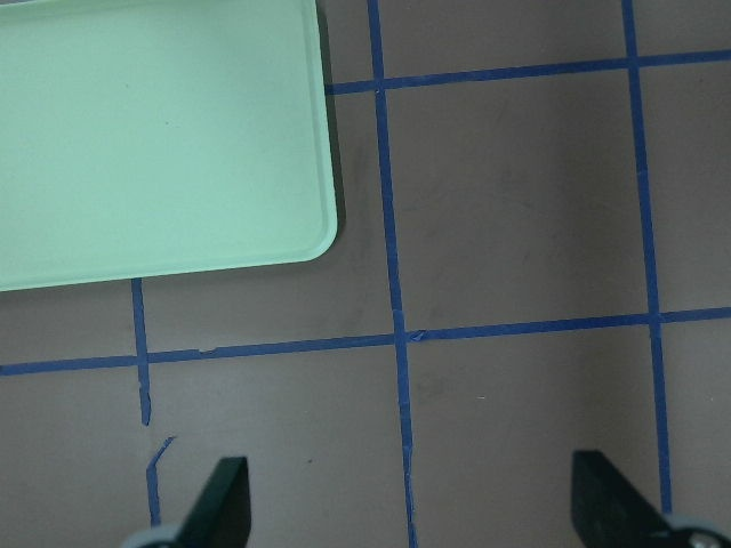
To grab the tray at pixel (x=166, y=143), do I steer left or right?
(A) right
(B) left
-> (B) left
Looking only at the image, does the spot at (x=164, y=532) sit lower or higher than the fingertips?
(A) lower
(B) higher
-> (A) lower
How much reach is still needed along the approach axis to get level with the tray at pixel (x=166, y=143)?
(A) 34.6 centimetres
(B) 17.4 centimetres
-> (A) 34.6 centimetres
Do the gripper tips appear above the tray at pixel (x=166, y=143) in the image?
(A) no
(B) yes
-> (A) no
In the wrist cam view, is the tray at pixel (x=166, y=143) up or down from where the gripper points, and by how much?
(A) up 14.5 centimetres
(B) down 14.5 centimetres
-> (A) up 14.5 centimetres
